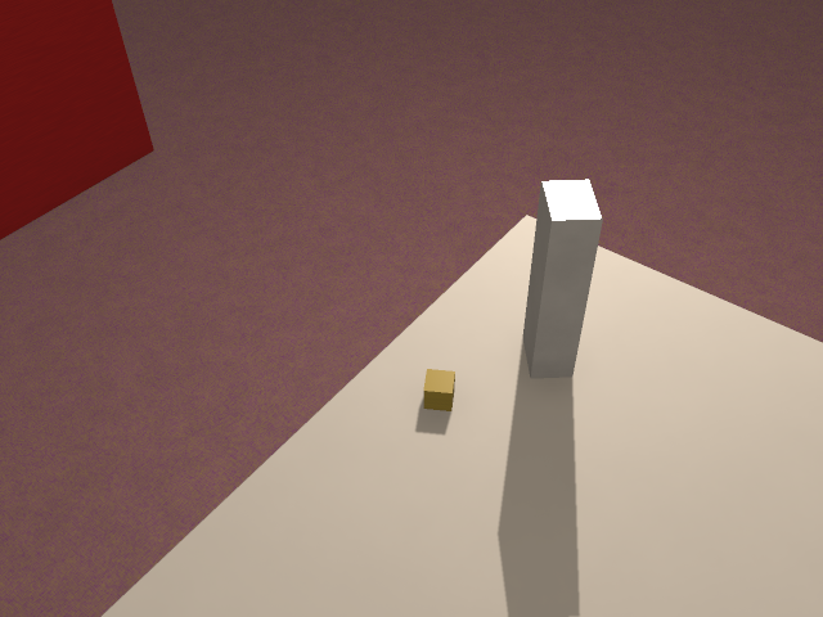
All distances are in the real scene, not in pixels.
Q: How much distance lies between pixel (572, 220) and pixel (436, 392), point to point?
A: 245 millimeters
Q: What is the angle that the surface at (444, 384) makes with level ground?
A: 0 deg
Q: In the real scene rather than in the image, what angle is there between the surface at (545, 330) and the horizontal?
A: 90 deg
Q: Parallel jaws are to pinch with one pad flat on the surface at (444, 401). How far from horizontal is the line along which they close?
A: 0 deg
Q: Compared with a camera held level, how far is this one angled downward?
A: 45 deg
